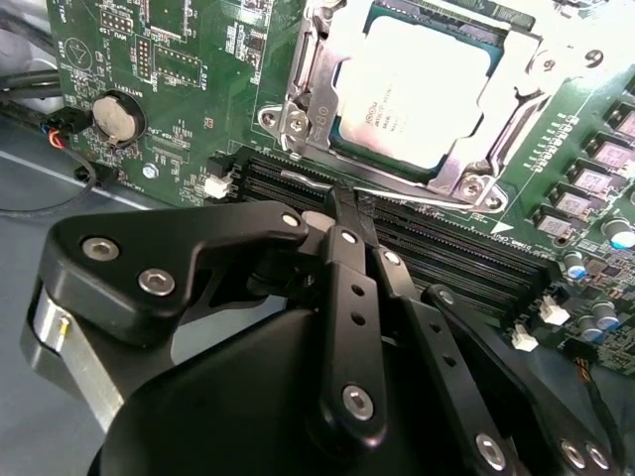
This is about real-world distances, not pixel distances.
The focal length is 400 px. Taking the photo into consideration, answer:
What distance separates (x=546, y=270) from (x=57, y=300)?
165mm

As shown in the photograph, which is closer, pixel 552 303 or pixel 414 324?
pixel 414 324

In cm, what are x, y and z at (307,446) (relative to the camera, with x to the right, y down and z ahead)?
(-0.1, 3.3, 6.1)

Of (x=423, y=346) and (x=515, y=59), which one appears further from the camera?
(x=515, y=59)

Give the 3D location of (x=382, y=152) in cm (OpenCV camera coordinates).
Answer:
(2.4, -3.1, 14.4)

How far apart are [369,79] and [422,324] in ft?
0.270

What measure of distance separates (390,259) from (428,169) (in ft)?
0.135

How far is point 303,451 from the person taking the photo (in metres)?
0.060

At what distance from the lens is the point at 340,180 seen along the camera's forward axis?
0.534ft

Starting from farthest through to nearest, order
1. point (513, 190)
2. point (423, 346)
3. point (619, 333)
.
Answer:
point (619, 333) → point (513, 190) → point (423, 346)

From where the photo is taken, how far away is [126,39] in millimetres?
151

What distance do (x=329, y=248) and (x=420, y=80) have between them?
0.064 meters

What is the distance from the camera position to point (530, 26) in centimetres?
11.4

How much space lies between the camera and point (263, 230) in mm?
101

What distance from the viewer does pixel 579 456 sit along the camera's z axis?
7.6 centimetres

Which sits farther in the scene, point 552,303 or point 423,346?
point 552,303

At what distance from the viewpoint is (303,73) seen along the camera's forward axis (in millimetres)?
136

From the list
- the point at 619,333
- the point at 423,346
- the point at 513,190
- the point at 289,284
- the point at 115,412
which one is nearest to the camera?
the point at 115,412

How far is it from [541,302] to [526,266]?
16mm

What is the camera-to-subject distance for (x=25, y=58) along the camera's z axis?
18.6 cm

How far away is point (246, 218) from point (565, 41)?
0.106 metres

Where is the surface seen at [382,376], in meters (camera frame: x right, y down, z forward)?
(0.012, 0.025, 0.070)

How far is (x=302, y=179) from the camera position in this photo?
6.36 inches
